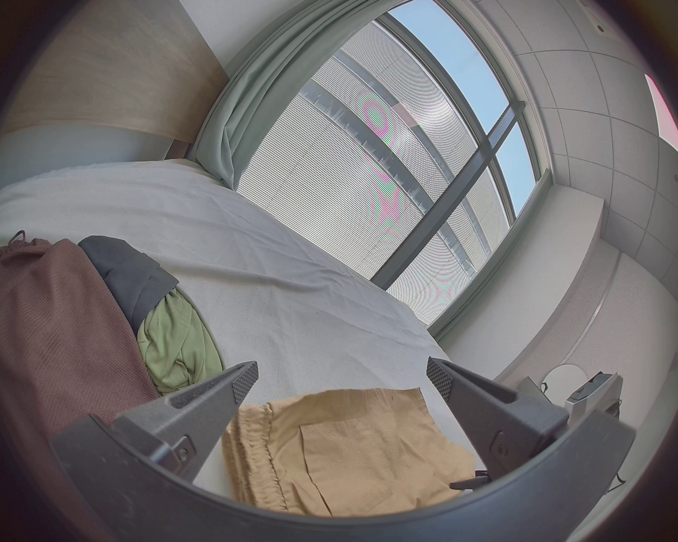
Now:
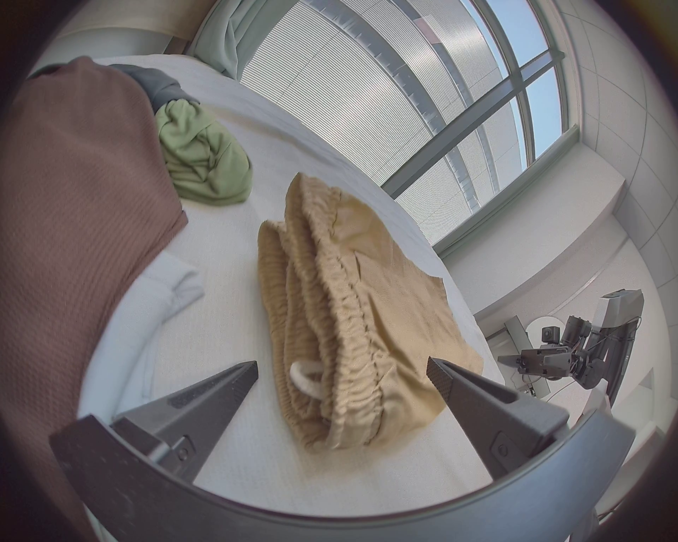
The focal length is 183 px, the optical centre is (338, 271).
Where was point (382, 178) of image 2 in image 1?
[378, 263]
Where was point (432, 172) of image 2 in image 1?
[425, 251]
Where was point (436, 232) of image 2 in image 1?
[437, 305]
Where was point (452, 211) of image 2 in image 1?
[450, 283]
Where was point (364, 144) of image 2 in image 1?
[357, 236]
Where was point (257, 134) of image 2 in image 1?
[240, 286]
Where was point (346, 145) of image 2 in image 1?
[339, 239]
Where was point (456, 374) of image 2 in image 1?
on the gripper
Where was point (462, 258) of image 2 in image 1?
[467, 326]
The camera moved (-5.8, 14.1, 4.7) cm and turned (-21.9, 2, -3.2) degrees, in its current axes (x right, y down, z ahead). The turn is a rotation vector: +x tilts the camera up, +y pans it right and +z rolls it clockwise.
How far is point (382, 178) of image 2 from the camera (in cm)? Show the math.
Same point in image 1: (378, 263)
Lens distortion: too large to triangulate
Depth ≈ 134.3 cm
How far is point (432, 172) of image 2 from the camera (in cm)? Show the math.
Same point in image 1: (425, 251)
Lens distortion: too large to triangulate
Depth ≈ 127.0 cm
